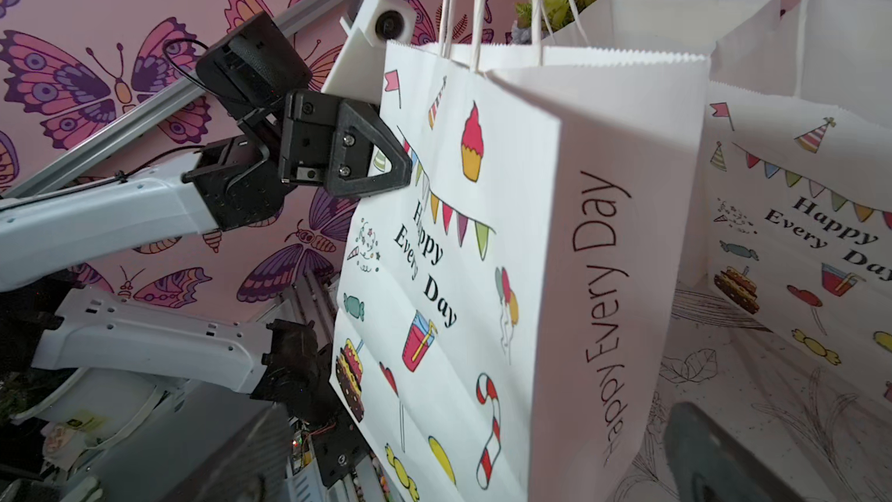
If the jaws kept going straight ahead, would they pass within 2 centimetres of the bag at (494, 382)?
no
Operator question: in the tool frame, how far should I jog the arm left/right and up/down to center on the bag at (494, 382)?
right by 0.7 centimetres, then down by 4.5 centimetres
